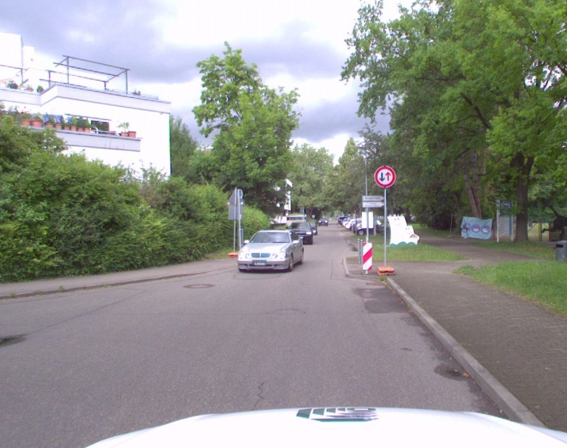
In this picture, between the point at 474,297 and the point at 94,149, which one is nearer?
the point at 474,297

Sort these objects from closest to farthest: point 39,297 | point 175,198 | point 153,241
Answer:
1. point 39,297
2. point 153,241
3. point 175,198

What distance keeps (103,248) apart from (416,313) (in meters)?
10.3

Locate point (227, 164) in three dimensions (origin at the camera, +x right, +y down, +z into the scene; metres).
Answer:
(-4.01, -4.40, 36.82)

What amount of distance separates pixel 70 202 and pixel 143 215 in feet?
10.6

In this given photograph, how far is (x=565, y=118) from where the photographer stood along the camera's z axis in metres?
14.5

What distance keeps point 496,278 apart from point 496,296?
1.89m

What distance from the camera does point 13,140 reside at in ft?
45.9

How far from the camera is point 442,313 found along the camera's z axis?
734 centimetres

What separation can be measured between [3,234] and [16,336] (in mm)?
6196

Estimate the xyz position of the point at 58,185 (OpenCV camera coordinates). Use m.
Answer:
(-6.03, -1.02, 13.89)

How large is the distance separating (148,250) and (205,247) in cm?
415

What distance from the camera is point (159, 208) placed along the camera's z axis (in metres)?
18.5

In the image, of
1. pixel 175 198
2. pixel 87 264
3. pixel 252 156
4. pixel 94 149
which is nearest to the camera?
pixel 87 264

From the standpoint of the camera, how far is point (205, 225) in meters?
20.4

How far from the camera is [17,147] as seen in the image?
13919 millimetres

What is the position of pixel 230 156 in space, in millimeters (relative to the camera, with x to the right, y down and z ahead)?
(-3815, -5045, 37428)

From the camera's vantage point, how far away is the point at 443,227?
57.1m

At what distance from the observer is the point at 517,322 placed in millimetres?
6297

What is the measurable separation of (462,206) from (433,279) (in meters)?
34.6

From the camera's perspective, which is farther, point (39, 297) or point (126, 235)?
point (126, 235)

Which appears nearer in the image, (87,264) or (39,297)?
(39,297)

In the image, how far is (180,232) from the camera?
18212mm
